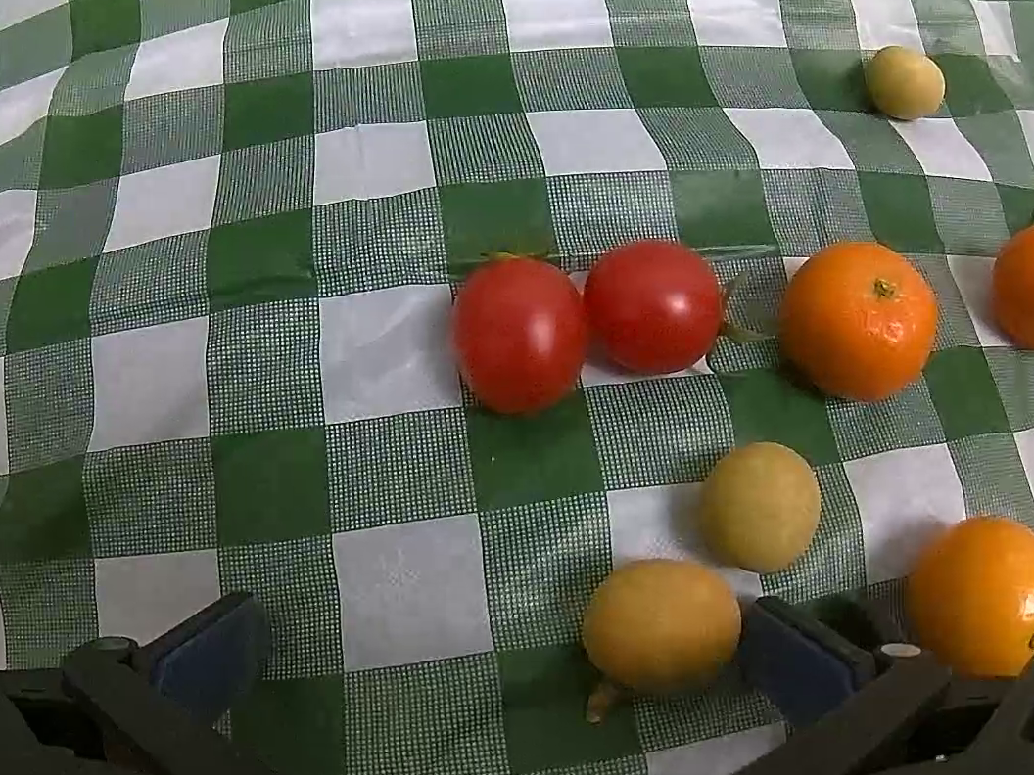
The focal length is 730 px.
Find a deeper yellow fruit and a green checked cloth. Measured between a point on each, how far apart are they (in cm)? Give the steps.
Deeper yellow fruit: at (661, 625), depth ≈ 12.9 cm
Green checked cloth: at (382, 183), depth ≈ 18.4 cm
Gap across the image ≈ 11.8 cm
Depth gap = 18.4 − 12.9 = 5.5 cm
Straight-line distance = √(gap across the image² + depth gap²) = √(11.8² + 5.5²) = 13.0 cm
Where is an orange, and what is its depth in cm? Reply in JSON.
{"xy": [984, 594], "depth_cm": 12.6}
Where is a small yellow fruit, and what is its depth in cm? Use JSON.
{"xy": [905, 82], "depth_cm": 19.5}
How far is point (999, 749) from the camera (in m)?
0.06
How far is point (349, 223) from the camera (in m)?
0.18
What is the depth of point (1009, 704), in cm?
7.0
